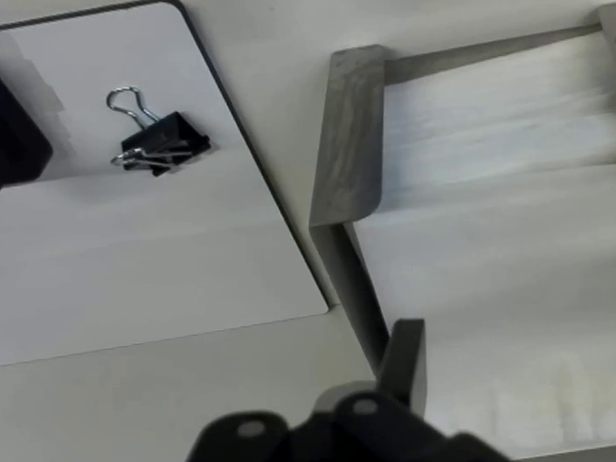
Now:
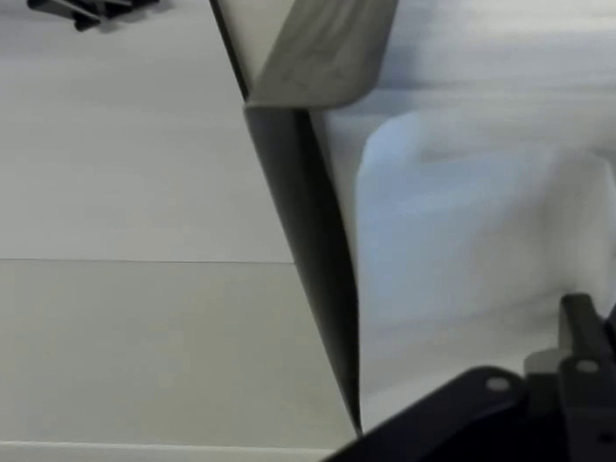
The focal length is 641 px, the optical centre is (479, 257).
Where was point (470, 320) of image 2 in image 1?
[465, 330]
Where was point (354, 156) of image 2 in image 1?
[373, 242]
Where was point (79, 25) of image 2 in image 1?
[156, 172]
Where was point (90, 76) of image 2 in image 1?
[163, 204]
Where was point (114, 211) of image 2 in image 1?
[185, 298]
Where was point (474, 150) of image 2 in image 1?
[446, 223]
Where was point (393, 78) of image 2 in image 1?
[390, 187]
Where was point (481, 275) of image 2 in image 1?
[466, 298]
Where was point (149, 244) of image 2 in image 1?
[214, 318]
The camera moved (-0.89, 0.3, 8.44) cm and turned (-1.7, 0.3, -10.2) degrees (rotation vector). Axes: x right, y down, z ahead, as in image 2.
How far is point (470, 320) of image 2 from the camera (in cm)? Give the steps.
Match in image 1: (465, 330)
Lens distortion: small
Corrected for the turn = (465, 330) rotated by (1.7, -0.3, 10.2) degrees = (451, 307)
Parallax in x = 451 - 470 = -19 px
Pixels from centre = 451 - 479 = -28 px
Depth = (focal length · move right - pixels from centre · move ahead) / parallax = (641 · (-0.89) - (-28) · 8.44) / (-19) = (-570.49 - (-236.32)) / (-19) = -334.17 / (-19) = 17.6 cm
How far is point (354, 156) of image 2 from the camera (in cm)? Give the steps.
Match in image 1: (373, 242)
Lens distortion: small
Corrected for the turn = (373, 242) rotated by (1.7, -0.3, 10.2) degrees = (375, 204)
Parallax in y = 204 - 156 = 48 px
Pixels from centre = 204 - 257 = -53 px
Depth = (focal length · move down - pixels from centre · move ahead) / parallax = (641 · 0.3 - (-53) · 8.44) / 48 = (192.3 - (-447.32)) / 48 = 639.62 / 48 = 13.3 cm
